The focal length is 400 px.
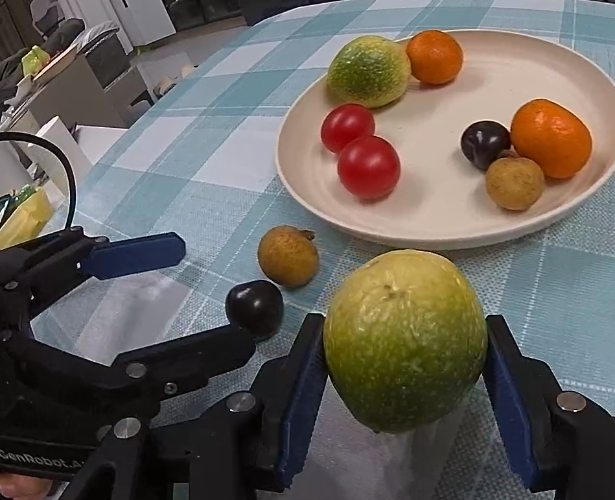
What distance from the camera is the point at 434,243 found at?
0.161 meters

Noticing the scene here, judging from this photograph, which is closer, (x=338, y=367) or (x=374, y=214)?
(x=338, y=367)

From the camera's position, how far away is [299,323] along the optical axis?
0.636 feet

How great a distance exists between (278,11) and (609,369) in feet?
7.985

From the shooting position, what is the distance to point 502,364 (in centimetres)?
8.7

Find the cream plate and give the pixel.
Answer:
[613, 106]

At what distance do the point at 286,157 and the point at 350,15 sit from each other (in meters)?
0.337

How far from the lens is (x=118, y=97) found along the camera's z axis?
1628 mm

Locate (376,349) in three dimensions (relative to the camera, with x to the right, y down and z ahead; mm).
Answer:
(17, 25, 96)

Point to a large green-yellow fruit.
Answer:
[406, 365]

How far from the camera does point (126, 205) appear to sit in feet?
1.089

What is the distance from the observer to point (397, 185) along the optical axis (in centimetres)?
21.9

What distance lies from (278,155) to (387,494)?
18.7cm

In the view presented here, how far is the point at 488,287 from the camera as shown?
164mm

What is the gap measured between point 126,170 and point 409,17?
1.167 ft

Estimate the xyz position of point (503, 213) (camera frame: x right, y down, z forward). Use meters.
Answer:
(0.097, -0.018, 0.180)

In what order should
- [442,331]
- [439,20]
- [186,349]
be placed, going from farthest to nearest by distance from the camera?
[439,20]
[186,349]
[442,331]

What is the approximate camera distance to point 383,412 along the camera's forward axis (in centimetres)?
10.0

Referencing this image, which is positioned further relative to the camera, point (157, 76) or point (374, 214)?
point (157, 76)
